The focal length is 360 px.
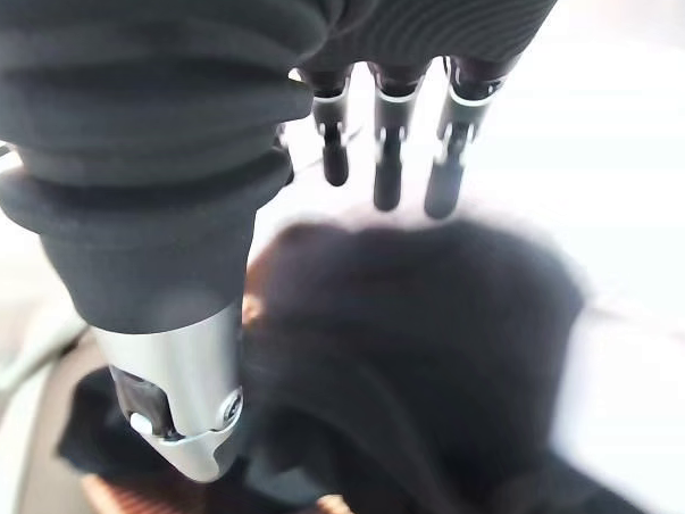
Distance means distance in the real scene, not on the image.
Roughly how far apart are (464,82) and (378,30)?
52 millimetres

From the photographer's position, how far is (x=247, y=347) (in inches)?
9.60

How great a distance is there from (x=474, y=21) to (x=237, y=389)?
0.097 meters

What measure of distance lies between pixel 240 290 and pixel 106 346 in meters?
0.026

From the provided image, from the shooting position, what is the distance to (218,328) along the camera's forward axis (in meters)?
0.068

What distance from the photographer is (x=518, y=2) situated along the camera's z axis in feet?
0.246

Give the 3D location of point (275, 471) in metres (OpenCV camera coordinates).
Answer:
(-0.043, 0.139, 0.226)

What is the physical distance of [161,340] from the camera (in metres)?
0.062

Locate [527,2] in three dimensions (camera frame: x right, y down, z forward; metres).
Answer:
(0.037, -0.051, 0.075)

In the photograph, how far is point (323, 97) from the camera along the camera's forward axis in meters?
0.121

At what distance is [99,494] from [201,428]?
269mm

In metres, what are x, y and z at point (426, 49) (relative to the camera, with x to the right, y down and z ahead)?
(0.020, -0.049, 0.087)

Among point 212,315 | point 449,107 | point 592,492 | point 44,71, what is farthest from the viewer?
point 592,492

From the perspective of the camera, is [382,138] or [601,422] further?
[601,422]

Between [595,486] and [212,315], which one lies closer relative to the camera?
[212,315]

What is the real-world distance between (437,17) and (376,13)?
13mm

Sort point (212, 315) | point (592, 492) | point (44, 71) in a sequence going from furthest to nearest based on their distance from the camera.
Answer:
point (592, 492) → point (212, 315) → point (44, 71)

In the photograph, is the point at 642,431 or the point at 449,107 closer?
the point at 449,107

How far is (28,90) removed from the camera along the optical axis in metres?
0.040

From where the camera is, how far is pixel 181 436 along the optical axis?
7.5 centimetres

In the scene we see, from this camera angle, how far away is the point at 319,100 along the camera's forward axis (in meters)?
0.123

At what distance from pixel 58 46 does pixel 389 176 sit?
14.1 cm

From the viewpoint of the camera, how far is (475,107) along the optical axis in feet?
0.451
